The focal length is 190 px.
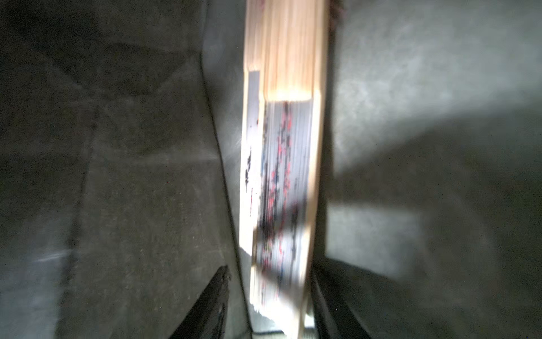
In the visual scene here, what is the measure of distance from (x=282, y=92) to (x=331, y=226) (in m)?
0.059

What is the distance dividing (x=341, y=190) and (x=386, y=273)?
0.030m

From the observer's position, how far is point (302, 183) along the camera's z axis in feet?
0.272

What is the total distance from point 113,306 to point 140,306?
0.46 inches

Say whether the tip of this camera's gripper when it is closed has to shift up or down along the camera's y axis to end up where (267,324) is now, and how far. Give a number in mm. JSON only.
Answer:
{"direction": "down", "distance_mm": 44}

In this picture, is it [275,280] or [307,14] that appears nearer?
[307,14]

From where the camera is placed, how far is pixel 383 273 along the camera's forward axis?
65 millimetres

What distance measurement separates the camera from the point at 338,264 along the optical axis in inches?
3.18

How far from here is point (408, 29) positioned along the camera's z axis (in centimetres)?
5.4

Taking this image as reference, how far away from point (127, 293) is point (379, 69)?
0.491 ft

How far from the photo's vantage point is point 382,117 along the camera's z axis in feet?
0.201

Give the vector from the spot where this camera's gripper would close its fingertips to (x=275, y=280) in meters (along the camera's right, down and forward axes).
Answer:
(0.003, 0.004, 0.003)

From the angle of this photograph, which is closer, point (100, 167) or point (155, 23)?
point (100, 167)

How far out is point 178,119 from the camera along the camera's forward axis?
7.18 inches

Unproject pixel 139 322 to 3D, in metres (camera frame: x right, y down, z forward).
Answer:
(-0.067, 0.075, 0.099)

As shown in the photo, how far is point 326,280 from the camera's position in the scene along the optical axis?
0.082 meters

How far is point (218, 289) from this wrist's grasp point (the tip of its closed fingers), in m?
0.028

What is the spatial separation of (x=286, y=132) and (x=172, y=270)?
10.6cm

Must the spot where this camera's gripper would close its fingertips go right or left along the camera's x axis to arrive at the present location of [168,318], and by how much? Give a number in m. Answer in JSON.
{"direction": "left", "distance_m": 0.057}

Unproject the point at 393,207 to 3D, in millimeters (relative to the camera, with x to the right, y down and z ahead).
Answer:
(40, 12, 61)

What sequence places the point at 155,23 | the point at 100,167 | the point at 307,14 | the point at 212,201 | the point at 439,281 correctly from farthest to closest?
the point at 155,23, the point at 212,201, the point at 100,167, the point at 307,14, the point at 439,281

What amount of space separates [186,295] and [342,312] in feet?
0.315

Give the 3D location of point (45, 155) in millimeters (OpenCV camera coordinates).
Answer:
(-132, -7, 112)

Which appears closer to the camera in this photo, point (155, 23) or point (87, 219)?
point (87, 219)

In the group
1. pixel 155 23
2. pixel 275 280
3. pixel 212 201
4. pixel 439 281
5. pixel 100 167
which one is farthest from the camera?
pixel 155 23

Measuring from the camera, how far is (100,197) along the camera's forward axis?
116mm

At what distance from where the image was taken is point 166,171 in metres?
0.150
